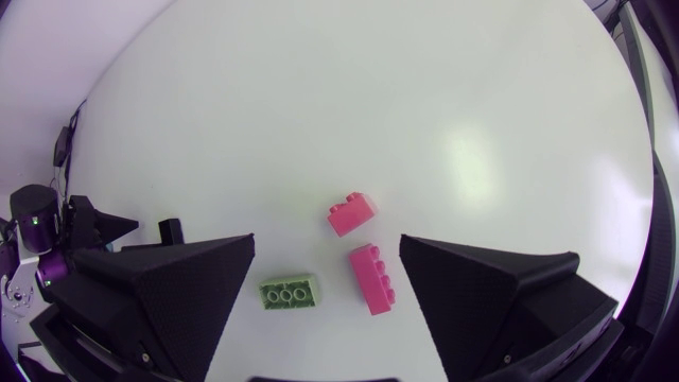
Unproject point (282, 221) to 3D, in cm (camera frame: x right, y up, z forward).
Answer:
(-5.2, -4.6, 25.6)

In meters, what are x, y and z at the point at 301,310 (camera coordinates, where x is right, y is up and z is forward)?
(-0.032, -0.148, 0.243)

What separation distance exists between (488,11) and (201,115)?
42.7 cm

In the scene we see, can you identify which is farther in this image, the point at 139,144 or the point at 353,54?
the point at 139,144

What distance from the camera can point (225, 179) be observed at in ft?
0.92

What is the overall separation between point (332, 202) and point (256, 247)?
106 millimetres

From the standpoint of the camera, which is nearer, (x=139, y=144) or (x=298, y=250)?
(x=298, y=250)

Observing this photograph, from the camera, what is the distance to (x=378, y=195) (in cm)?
23.3

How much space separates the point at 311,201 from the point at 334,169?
0.134ft

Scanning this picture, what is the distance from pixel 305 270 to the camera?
246mm

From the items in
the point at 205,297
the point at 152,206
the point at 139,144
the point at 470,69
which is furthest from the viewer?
the point at 139,144

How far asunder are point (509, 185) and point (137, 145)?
0.58 meters

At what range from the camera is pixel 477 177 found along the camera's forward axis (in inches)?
8.21

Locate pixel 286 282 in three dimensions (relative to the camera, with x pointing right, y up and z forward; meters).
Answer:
(-0.044, -0.105, 0.226)

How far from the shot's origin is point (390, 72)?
0.784 feet

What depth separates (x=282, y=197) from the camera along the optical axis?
0.26 m

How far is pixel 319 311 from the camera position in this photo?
23.7cm

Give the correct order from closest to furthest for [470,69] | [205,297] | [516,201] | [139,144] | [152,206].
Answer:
1. [205,297]
2. [516,201]
3. [470,69]
4. [152,206]
5. [139,144]

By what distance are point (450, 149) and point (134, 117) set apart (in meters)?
0.55

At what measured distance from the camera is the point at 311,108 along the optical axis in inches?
10.19

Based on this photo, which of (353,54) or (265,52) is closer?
(353,54)

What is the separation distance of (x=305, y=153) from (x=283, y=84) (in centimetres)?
9.2

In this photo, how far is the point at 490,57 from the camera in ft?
0.69
